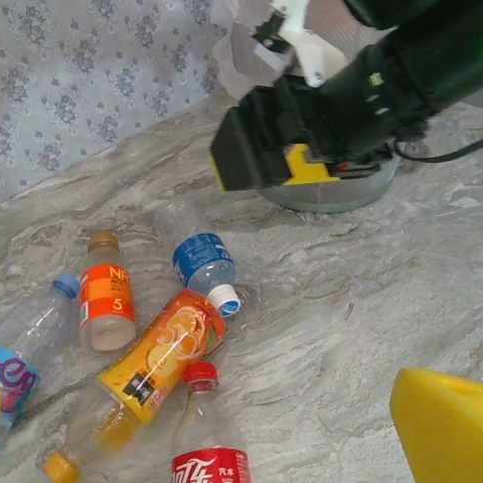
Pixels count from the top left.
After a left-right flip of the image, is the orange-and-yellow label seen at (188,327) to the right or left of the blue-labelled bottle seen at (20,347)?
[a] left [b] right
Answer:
a
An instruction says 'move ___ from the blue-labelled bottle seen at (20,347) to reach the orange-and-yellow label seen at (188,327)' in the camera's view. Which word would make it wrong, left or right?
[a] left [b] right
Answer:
a
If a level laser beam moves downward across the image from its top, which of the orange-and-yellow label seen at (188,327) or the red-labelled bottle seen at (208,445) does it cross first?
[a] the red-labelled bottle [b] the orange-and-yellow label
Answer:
b
